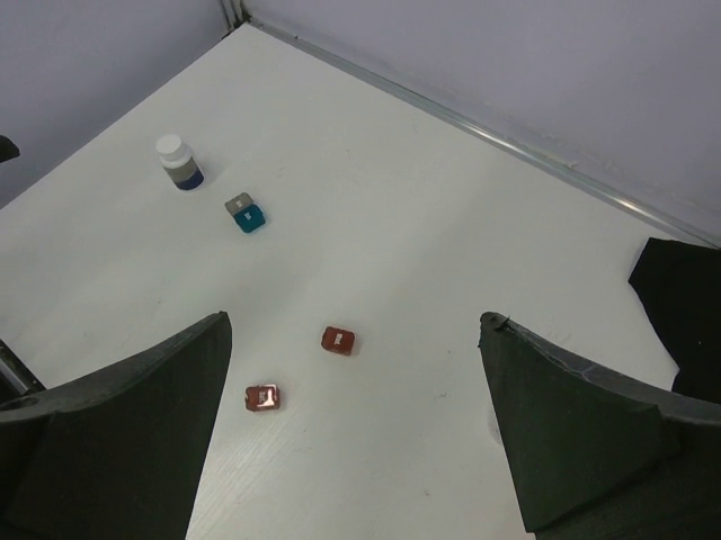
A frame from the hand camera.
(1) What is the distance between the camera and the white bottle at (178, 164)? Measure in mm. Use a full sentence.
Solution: The range from the camera to the white bottle at (178, 164) is 654 millimeters.
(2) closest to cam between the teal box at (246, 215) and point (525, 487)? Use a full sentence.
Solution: Comparing how far the teal box at (246, 215) and point (525, 487) are from the camera, the nearer is point (525, 487).
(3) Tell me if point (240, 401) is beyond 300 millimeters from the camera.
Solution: yep
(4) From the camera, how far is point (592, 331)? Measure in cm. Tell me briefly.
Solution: Along the camera's viewing axis, point (592, 331) is 57.1 centimeters out.
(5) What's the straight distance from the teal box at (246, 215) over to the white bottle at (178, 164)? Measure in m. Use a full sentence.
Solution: The 3D distance between the teal box at (246, 215) and the white bottle at (178, 164) comes to 0.128 meters.
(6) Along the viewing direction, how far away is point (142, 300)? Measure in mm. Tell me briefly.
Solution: The camera is separated from point (142, 300) by 625 millimeters.
